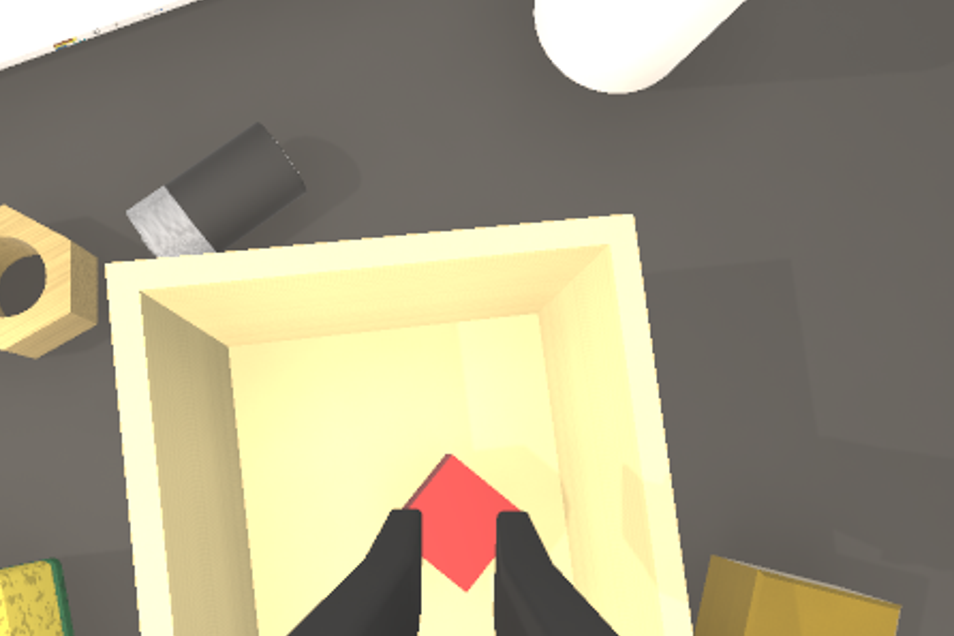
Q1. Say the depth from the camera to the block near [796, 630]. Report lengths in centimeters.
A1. 21.7

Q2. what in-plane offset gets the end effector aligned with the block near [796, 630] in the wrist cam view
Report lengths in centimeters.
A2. right: 10.1, down: 6.4

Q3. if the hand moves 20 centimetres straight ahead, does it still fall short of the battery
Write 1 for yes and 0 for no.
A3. 0

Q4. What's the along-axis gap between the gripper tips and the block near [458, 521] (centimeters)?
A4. 9.1

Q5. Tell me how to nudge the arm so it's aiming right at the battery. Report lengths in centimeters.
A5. left: 7.4, up: 6.2

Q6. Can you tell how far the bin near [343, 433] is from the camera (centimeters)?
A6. 24.0

